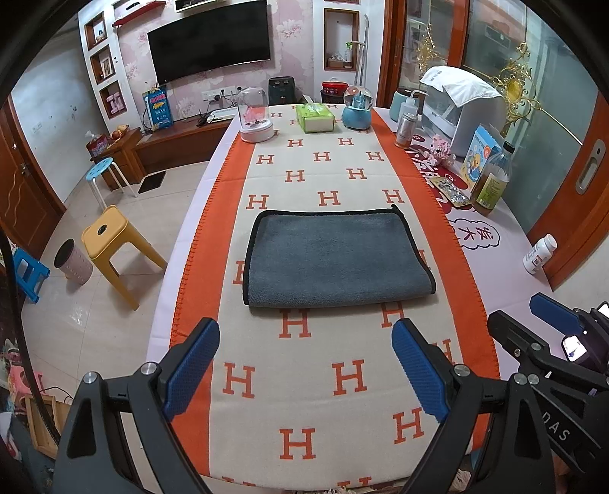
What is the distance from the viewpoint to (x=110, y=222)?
0.92 metres

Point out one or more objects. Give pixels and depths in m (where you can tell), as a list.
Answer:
- glass dome [256,116]
- snow globe [358,108]: 0.633 m
- tissue box [315,118]: 0.627 m
- black TV [211,38]
- blanket [335,384]: 0.278 m
- towel [335,258]: 0.379 m

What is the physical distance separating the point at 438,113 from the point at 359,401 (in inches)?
33.14

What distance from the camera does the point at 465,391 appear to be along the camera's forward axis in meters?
0.06

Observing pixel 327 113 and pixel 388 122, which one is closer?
pixel 327 113

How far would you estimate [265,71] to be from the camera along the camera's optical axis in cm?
158.4

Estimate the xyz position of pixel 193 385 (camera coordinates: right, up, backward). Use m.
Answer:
(-0.045, -0.052, -0.078)

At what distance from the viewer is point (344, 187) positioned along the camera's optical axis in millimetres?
503

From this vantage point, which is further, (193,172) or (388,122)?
(193,172)

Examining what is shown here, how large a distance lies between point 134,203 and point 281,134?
177.8cm

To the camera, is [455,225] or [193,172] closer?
[455,225]

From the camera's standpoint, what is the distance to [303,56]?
1.48 meters

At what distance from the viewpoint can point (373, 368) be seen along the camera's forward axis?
28.7 cm

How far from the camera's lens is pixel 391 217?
0.42 metres

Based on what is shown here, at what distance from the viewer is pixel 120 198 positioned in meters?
1.75

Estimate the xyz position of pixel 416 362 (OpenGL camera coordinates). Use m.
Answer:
(0.047, -0.044, -0.083)

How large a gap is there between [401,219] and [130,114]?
269.5 centimetres

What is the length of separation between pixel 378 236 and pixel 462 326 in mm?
220
